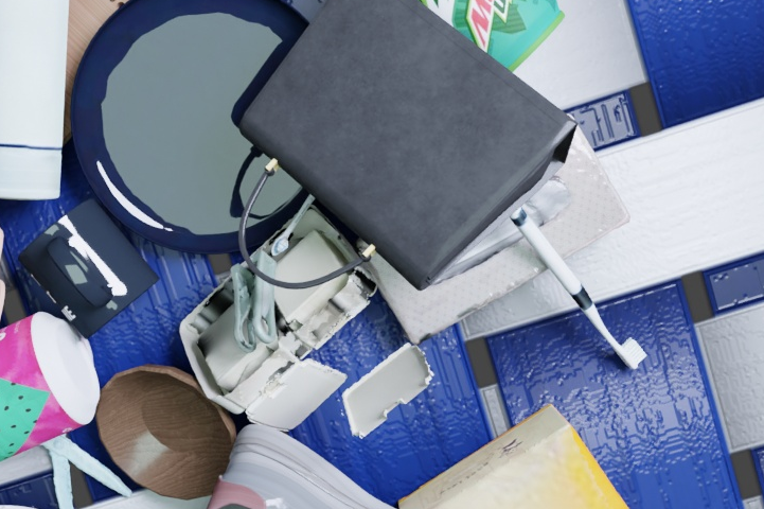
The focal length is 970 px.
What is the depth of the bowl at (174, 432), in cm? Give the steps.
Edge pixels: (97, 430), (236, 430)
True span parallel to the image plane ≈ 10.5 cm
Apparent span = 236 − 97 = 139 px
Depth = focal length × true span / apparent span = 970 × 10.5 / 139 = 73.3 cm
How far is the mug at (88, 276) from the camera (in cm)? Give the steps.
Edge pixels: (53, 223), (123, 309)
True span parallel to the image plane ≈ 8.1 cm
Apparent span = √((123 − 53)² + (309 − 223)²) = 111 px
Depth = focal length × true span / apparent span = 970 × 8.1 / 111 = 70.8 cm
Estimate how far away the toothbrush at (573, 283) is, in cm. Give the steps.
Edge pixels: (514, 212), (639, 364)
True span parallel to the image plane ≈ 14.0 cm
Apparent span = √((639 − 514)² + (364 − 212)²) = 197 px
Depth = focal length × true span / apparent span = 970 × 14.0 / 197 = 68.9 cm
